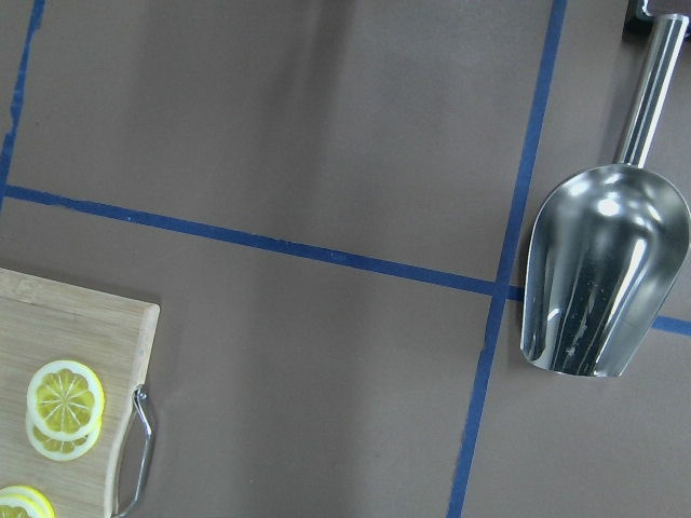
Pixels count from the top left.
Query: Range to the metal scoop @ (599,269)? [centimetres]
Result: about 33.2 centimeters
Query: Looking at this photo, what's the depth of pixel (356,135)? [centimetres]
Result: about 37.5 centimeters
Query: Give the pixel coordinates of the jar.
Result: not in view
